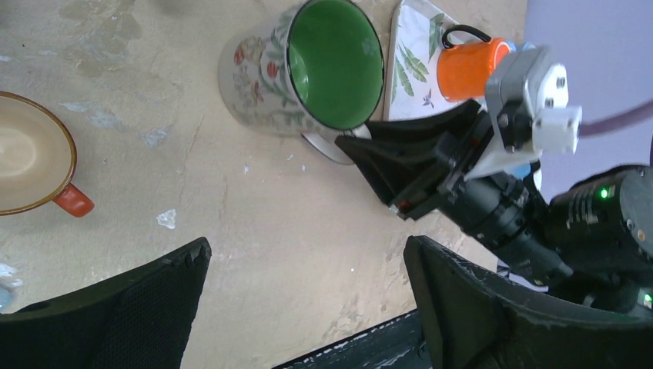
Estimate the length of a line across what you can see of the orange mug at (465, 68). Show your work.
True size ≈ 10.8 cm
Edge pixels: (454, 101), (480, 31)
Size in the image = sqrt((480 - 454)^2 + (101 - 31)^2) = 75 px
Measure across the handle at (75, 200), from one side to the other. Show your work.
True size ≈ 1.4 cm
Edge pixels: (67, 211), (82, 193)
Size in the image = sqrt((82 - 67)^2 + (211 - 193)^2) = 23 px
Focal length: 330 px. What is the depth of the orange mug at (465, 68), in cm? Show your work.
Depth = focal length * true size / size in the image = 330 * 10.8 / 75 = 47.5 cm
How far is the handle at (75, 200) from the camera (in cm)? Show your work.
Depth = focal length * true size / size in the image = 330 * 1.4 / 23 = 20.1 cm
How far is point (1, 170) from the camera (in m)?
0.210
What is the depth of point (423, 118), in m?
0.269
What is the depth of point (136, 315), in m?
0.093
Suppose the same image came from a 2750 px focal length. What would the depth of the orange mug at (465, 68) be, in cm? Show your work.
Depth = focal length * true size / size in the image = 2750 * 10.8 / 75 = 396.0 cm
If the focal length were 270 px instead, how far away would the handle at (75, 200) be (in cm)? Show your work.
Depth = focal length * true size / size in the image = 270 * 1.4 / 23 = 16.4 cm
